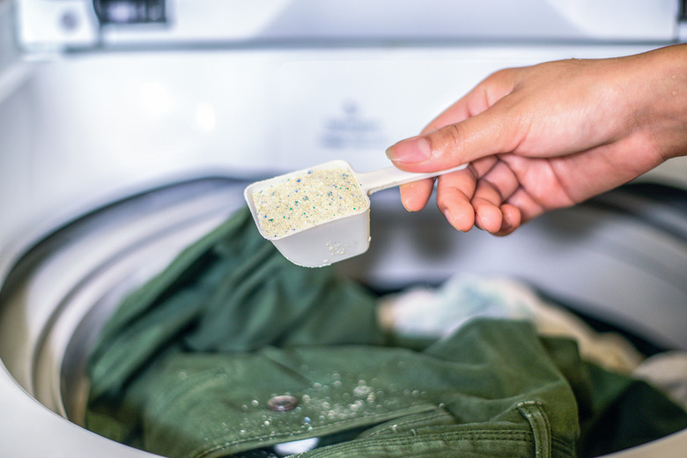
How long is it, the scoop handle?
A. 51 mm
B. 87 mm
C. 30 mm
A.
Quick check: the white plastic measuring scoop near column 322, row 210 wider than 30 mm?
A. Yes
B. No
A.
Judging by the image, how wide do you think the scoop handle is? A rough figure will do.
8 mm
Say the depth of the white plastic measuring scoop near column 322, row 210.
A. 555 mm
B. 848 mm
C. 1296 mm
D. 363 mm
D.
How long is the white plastic measuring scoop near column 322, row 210 in reality?
A. 96 mm
B. 203 mm
A.
